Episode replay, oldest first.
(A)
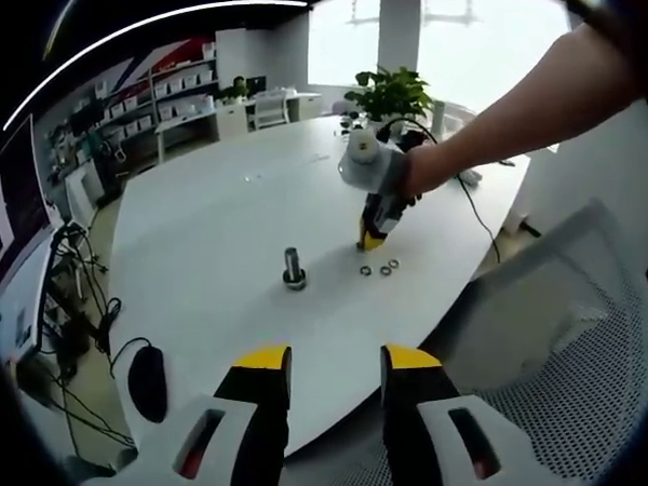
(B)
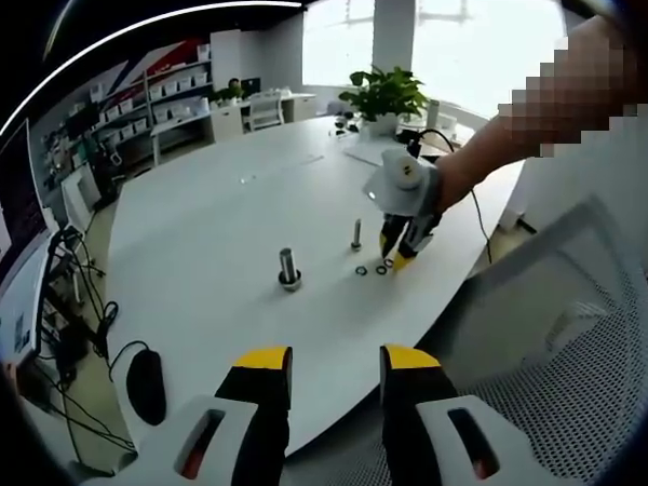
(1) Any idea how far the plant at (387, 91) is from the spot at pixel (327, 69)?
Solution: approx. 3.428 m
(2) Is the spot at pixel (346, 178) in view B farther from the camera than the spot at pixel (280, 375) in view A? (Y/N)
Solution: Y
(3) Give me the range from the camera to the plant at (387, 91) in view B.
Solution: approx. 0.827 m
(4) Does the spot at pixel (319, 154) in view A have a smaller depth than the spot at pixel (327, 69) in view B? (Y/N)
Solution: Y
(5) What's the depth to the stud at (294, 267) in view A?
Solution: approx. 0.316 m
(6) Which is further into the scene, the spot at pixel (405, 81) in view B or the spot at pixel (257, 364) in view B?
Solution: the spot at pixel (405, 81) in view B
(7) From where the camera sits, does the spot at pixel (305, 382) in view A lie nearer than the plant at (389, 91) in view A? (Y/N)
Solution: Y
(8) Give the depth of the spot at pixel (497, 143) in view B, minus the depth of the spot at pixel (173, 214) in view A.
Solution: -0.304 m
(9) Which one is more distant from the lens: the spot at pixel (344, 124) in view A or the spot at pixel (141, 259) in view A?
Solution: the spot at pixel (344, 124) in view A
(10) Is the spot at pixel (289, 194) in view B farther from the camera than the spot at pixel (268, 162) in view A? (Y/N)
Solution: N
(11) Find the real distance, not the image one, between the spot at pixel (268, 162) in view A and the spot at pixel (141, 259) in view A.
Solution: approx. 0.503 m
